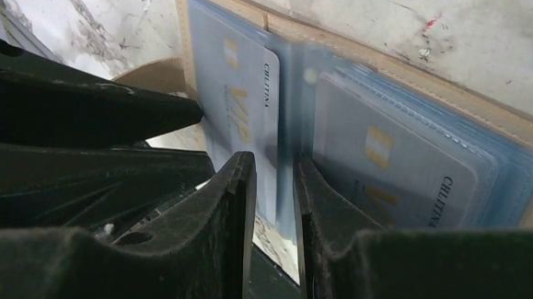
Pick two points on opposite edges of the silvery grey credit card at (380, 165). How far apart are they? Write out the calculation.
True size: about 5.2 cm
Edges: (314, 123), (463, 217)
Apparent size = sqrt((463 - 314)^2 + (217 - 123)^2) = 176 px
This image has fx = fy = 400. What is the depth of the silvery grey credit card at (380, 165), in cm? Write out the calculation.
Depth = focal length * true size / apparent size = 400 * 5.2 / 176 = 11.8 cm
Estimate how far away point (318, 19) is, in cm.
12.3
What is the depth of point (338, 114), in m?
0.12
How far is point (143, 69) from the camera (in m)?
0.20
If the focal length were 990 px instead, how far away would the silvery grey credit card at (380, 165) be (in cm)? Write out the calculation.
Depth = focal length * true size / apparent size = 990 * 5.2 / 176 = 29.2 cm
